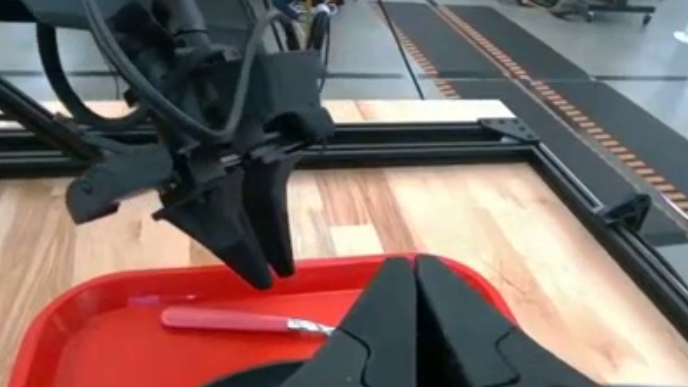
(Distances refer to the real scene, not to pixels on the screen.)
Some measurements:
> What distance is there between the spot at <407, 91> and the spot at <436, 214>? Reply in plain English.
The vector from the spot at <407, 91> to the spot at <436, 214> has a length of 2.37 meters.
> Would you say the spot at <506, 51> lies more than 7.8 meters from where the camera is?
No.
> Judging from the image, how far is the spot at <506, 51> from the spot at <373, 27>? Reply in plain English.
The spot at <506, 51> and the spot at <373, 27> sit about 0.86 meters from each other.
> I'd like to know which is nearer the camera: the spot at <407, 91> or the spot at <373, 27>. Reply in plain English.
Weighing the spot at <407, 91> against the spot at <373, 27> for camera distance, the nearer is the spot at <407, 91>.
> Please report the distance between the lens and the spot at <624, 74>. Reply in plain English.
Seen from the camera, the spot at <624, 74> lies at a depth of 3.43 meters.
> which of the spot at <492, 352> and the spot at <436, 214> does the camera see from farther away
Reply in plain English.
Checking the spot at <492, 352> against the spot at <436, 214>, the farther from the camera turns out to be the spot at <436, 214>.
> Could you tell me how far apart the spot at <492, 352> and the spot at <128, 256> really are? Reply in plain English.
A straight line from the spot at <492, 352> to the spot at <128, 256> would be 0.47 meters long.
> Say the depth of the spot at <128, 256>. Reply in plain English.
The z-distance from the camera to the spot at <128, 256> is 0.49 meters.
